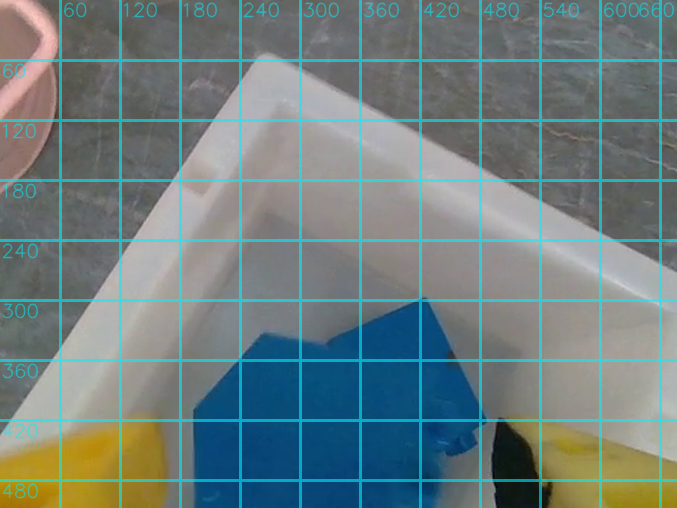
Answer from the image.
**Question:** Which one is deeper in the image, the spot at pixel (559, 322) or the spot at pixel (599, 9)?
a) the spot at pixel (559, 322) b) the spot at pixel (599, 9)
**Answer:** b)

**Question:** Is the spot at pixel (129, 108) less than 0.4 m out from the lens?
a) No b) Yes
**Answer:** b)

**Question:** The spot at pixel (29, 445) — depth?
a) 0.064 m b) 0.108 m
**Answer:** b)

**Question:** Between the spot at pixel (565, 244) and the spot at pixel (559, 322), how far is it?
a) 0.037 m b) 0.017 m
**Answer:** a)

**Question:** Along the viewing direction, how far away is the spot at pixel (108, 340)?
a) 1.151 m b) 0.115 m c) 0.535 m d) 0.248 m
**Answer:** b)

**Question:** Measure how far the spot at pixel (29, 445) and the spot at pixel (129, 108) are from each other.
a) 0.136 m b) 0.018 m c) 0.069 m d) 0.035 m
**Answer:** a)

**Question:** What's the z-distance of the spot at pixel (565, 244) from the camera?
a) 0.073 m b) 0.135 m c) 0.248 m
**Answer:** b)

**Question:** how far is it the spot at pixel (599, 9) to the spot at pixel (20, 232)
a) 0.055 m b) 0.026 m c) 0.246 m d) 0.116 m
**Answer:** c)

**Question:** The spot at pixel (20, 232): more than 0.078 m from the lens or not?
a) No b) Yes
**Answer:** b)

